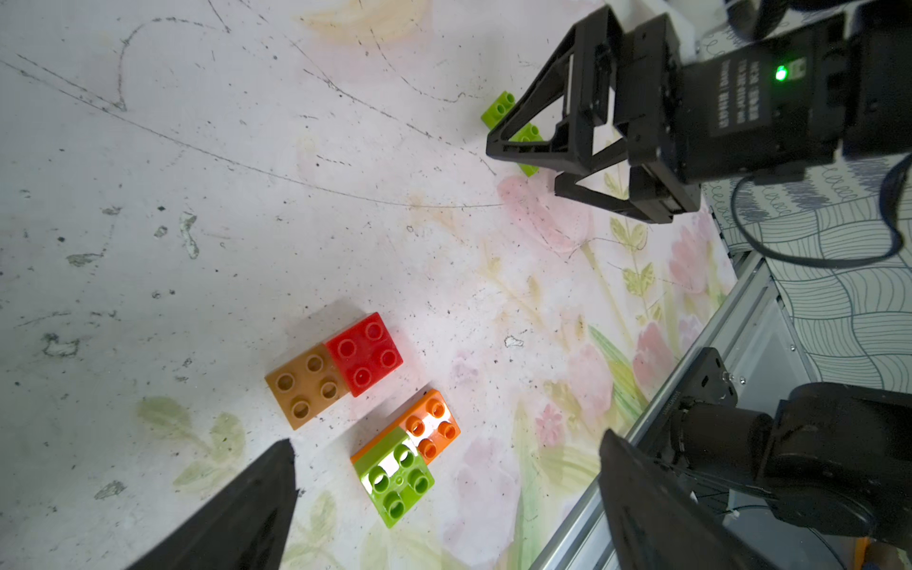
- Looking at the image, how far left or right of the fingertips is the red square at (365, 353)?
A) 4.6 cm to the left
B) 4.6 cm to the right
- A
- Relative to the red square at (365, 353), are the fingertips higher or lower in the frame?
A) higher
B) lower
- B
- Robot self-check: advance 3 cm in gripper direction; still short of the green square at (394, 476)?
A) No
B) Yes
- B
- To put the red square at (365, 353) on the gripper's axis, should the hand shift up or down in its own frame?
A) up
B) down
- B
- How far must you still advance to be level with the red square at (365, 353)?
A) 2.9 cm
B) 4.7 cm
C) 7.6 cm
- C
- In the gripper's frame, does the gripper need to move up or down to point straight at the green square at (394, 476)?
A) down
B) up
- A
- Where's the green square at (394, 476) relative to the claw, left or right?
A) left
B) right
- A
